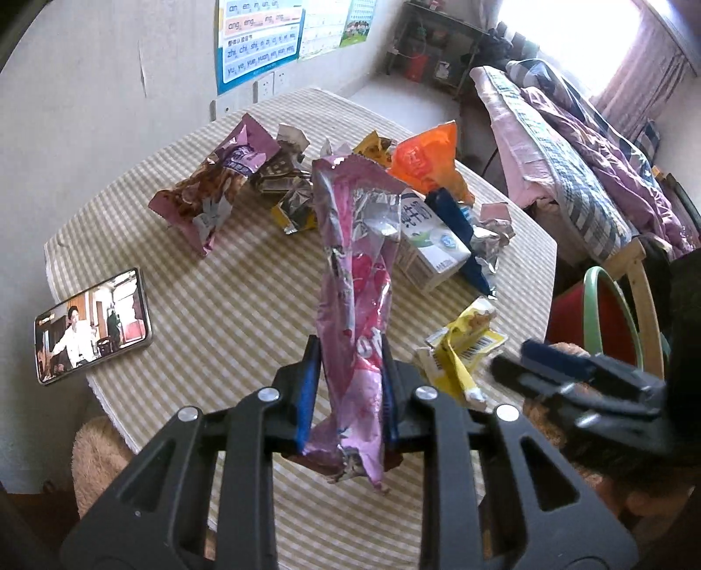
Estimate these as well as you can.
Q: From this vantage point, how far off is the point at (180, 244)?
1) 0.124 metres 2) 0.395 metres 3) 0.221 metres 4) 0.069 metres
A: 3)
Q: What's the range from the camera to the point at (157, 392)?
1) 0.156 metres 2) 0.074 metres 3) 0.326 metres 4) 0.684 metres
A: 1)
Q: Is the point at (448, 194) nearer the camera than the point at (327, 323), or is it the reverse?
1) the point at (327, 323) 2) the point at (448, 194)
A: 1)
Q: Does the point at (269, 419) appear deeper in the image than the point at (163, 417)?
1) Yes 2) No
A: 2)
